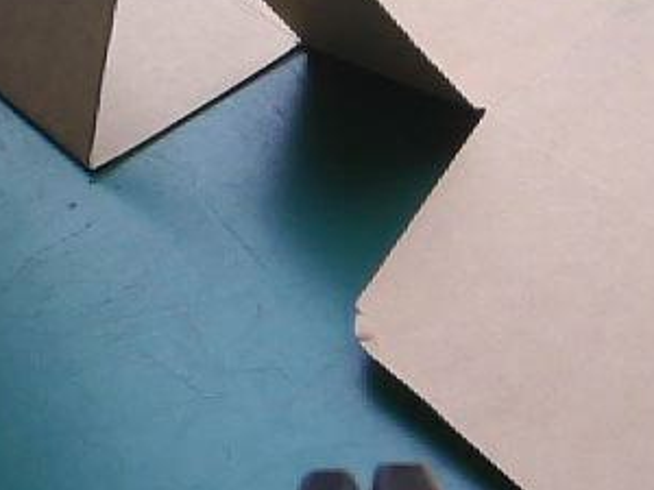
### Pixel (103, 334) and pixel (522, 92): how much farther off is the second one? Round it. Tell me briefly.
Pixel (522, 92) is 6 cm farther back.

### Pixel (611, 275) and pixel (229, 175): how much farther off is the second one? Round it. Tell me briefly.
Pixel (229, 175) is 5 cm farther back.

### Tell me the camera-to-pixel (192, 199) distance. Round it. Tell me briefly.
Looks like 38 cm.

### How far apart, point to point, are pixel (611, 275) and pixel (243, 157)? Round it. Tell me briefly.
Roughly 14 cm in a straight line.

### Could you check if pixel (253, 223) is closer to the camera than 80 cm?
Yes.

